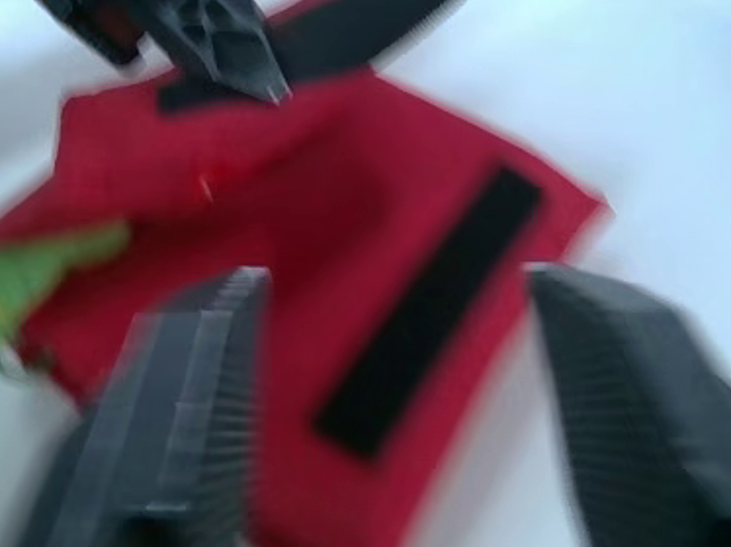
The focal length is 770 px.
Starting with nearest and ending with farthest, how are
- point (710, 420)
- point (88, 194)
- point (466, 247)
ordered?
point (710, 420)
point (88, 194)
point (466, 247)

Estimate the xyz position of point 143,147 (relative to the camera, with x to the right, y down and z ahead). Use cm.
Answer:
(-5.8, -3.3, 19.4)

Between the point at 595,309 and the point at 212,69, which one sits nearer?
the point at 595,309

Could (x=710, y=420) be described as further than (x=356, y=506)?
No

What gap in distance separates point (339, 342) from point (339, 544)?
2.26 inches

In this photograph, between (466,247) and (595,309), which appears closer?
(595,309)

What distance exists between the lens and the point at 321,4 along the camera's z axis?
0.683ft

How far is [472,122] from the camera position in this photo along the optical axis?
0.286 metres

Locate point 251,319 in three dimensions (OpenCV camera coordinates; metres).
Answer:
(-0.013, 0.005, 0.083)

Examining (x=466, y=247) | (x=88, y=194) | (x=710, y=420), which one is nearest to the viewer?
(x=710, y=420)

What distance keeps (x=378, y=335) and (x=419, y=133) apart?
89 mm

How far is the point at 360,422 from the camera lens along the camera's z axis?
0.211 meters

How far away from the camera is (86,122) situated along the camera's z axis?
20.3cm

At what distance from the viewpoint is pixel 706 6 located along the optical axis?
0.464 meters

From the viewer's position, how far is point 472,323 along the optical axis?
0.235m

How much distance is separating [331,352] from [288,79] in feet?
0.259

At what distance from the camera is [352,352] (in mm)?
222

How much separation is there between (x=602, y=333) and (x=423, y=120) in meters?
0.216

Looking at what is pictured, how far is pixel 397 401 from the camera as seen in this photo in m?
0.216

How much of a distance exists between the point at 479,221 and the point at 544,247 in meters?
0.023

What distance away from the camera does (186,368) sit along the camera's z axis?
6.8 cm

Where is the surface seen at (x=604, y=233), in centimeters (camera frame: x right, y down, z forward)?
(10.2, -1.7, 32.7)

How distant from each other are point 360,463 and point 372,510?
0.042ft
